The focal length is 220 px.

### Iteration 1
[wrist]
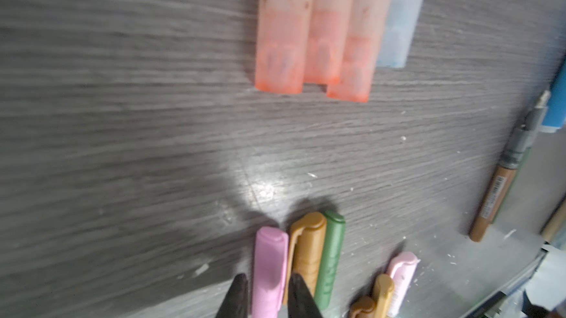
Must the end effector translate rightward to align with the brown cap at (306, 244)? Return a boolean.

true


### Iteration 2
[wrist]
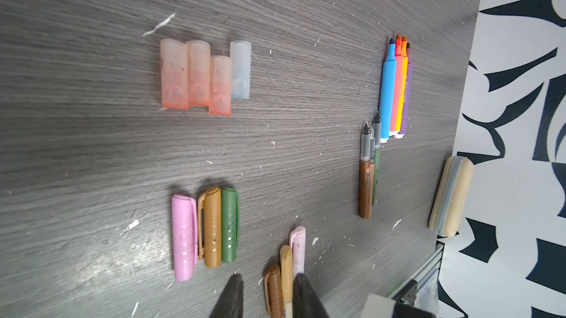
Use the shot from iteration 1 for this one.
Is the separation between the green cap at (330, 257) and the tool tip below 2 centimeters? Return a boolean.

false

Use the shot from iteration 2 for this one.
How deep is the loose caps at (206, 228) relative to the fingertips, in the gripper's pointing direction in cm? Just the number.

6.3

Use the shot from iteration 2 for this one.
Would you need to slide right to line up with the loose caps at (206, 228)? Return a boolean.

false

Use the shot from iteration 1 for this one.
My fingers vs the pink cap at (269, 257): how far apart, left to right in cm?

right 0.2

